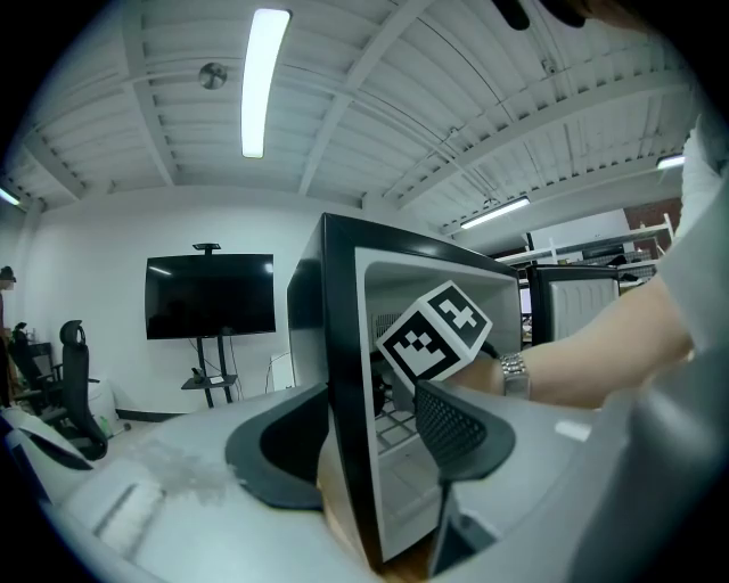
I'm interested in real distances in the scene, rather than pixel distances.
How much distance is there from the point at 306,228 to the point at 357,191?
967 mm

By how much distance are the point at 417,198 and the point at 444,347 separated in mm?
2739

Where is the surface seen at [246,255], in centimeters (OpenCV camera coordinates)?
(-111.8, -37.1, 133.5)

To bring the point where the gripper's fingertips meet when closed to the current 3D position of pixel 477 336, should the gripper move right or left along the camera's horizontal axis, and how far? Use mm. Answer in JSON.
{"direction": "right", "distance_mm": 84}

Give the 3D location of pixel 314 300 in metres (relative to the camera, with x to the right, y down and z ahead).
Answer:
(-0.034, 0.002, 0.103)

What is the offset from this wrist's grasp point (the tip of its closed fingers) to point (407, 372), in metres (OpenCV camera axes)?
(0.024, 0.014, 0.032)

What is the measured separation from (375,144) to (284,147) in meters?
0.982

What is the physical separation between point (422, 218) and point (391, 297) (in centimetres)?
319.9

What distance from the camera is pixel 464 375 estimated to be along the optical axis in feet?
0.451

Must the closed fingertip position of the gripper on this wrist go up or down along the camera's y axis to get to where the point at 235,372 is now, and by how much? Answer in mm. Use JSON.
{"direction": "down", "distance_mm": 762}

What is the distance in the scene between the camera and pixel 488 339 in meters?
0.350

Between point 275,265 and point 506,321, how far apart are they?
212.8 cm

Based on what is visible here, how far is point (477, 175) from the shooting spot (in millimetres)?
1857

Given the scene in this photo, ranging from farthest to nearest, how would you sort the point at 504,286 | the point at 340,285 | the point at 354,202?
the point at 354,202, the point at 504,286, the point at 340,285

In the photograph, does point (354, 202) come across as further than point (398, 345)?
Yes

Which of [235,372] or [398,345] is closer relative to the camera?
[398,345]

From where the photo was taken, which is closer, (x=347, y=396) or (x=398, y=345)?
(x=347, y=396)

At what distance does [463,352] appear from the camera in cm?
11.6

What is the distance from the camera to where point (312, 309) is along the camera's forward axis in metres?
0.112

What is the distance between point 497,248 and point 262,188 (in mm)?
4794

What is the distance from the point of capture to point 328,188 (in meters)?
2.201

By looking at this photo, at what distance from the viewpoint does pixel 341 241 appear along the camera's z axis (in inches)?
4.14

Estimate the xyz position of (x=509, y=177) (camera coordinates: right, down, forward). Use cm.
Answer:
(202.7, -174.8, 178.5)

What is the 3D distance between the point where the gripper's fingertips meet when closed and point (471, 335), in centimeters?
8.1

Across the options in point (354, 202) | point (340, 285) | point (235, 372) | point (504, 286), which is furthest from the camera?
point (354, 202)

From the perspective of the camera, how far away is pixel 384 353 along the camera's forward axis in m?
0.157

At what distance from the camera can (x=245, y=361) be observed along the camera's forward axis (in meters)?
1.544
